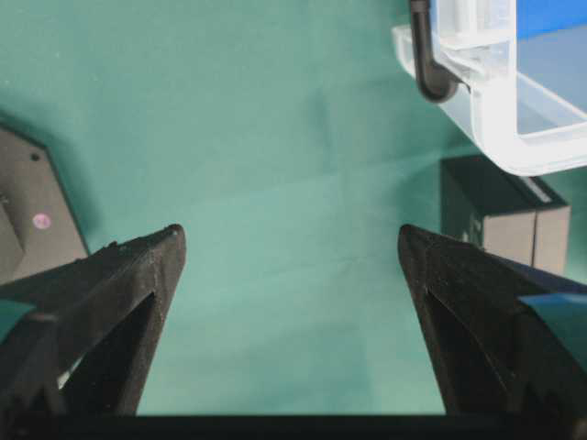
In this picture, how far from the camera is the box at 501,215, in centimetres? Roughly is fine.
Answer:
about 34 cm
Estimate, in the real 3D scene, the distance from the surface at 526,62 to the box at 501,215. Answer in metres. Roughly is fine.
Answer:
about 0.09 m
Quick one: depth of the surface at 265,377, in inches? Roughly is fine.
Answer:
about 20 in
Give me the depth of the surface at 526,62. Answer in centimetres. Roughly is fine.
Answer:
about 33 cm
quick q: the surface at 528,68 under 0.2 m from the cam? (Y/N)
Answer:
N
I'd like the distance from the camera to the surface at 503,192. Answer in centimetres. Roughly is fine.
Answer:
about 36 cm
